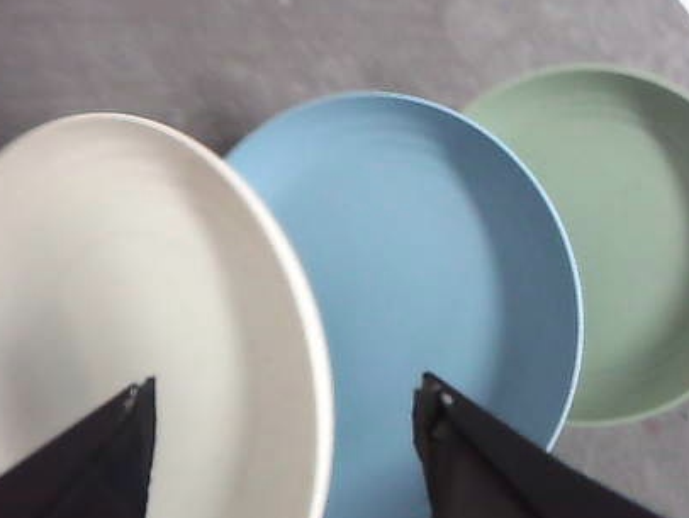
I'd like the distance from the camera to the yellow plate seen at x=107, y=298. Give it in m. Estimated at 0.29 metres.
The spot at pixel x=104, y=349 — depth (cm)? The spot at pixel x=104, y=349 sits about 29 centimetres away.
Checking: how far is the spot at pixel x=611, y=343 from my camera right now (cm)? Approximately 44 centimetres.
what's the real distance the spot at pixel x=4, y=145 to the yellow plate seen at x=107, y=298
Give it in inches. They're about 7 inches apart.
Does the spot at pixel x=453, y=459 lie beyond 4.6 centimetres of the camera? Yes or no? Yes.
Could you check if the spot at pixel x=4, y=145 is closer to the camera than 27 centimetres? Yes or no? No.
